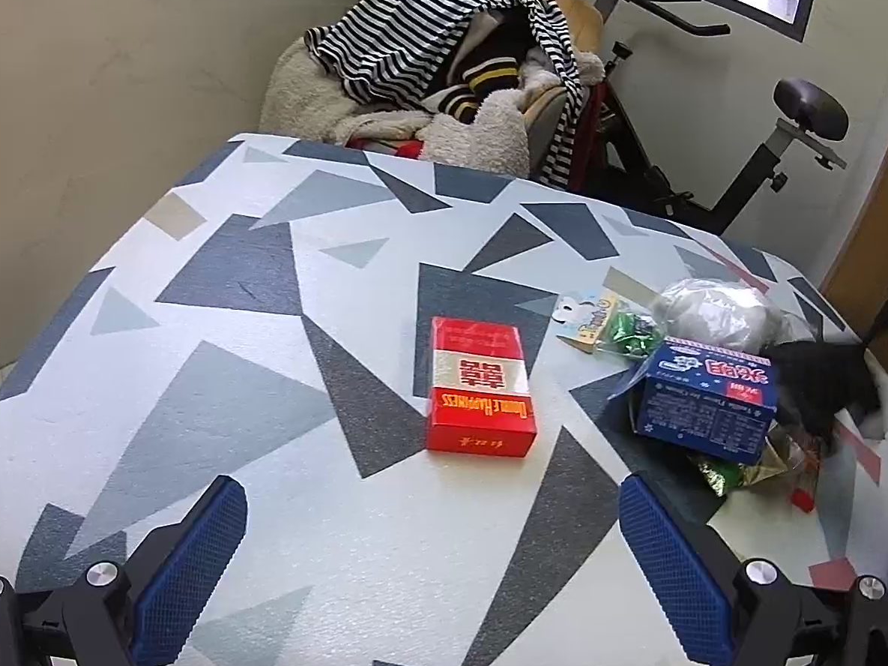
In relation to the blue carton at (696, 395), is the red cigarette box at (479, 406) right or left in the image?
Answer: left
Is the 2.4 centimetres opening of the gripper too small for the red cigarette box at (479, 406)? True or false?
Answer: true
